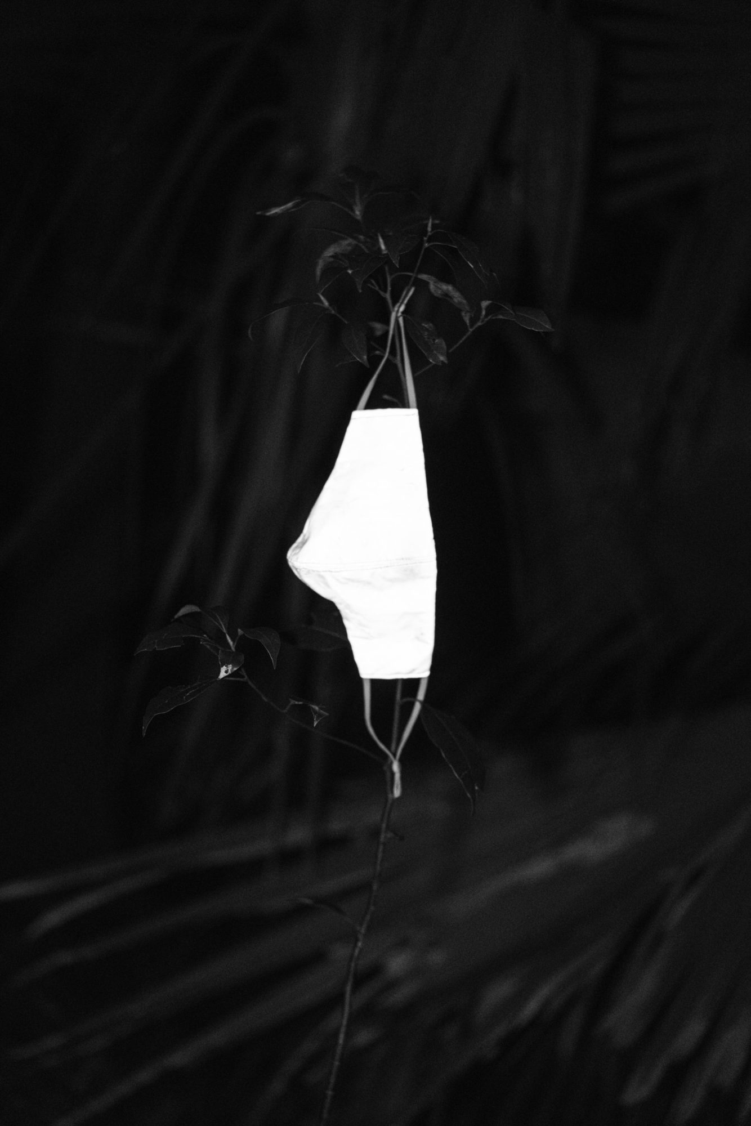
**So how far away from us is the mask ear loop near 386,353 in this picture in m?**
Around 1.10 metres.

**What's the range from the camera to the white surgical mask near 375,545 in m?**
Around 1.01 metres.

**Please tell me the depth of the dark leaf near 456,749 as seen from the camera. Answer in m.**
Around 1.07 metres.

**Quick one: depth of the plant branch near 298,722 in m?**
Around 1.10 metres.

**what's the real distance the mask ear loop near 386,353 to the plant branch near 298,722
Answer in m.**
Around 0.27 metres.

